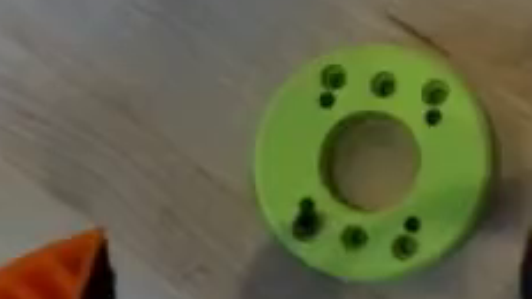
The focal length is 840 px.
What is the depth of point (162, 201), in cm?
34.8
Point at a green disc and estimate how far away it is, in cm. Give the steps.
Position in the image: (367, 81)
Edge pixels: (254, 163), (491, 163)
Size in pixels = 491 − 254 = 237 px
Actual size ≈ 8.8 cm
Distance = focal length × actual size ÷ size in pixels = 840 × 8.8 ÷ 237 = 31.2 cm
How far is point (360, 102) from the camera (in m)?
0.313
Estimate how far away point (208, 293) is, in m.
0.344
